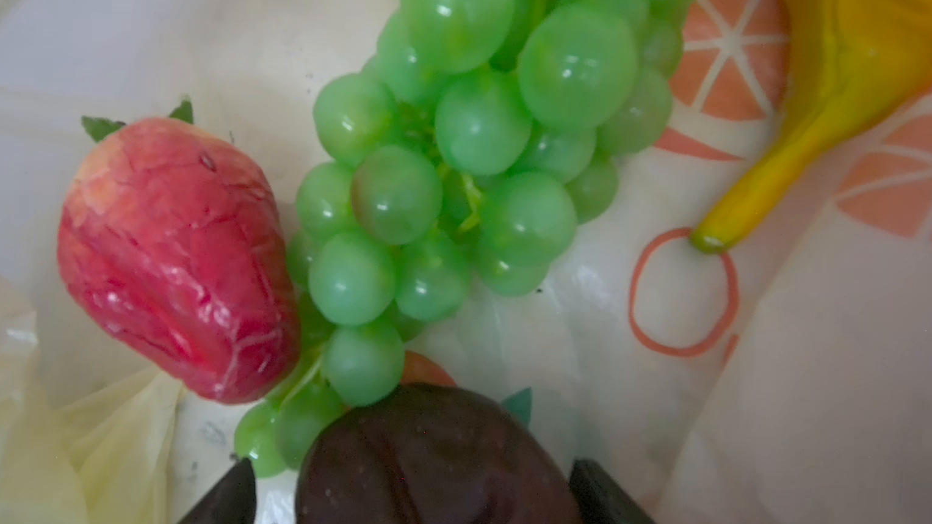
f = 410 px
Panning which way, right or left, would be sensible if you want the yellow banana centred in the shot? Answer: right
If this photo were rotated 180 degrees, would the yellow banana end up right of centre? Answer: no
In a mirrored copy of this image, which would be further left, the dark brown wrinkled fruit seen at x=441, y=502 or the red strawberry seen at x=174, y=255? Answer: the dark brown wrinkled fruit
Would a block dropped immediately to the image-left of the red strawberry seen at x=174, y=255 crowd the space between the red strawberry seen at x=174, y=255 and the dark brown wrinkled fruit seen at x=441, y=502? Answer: no
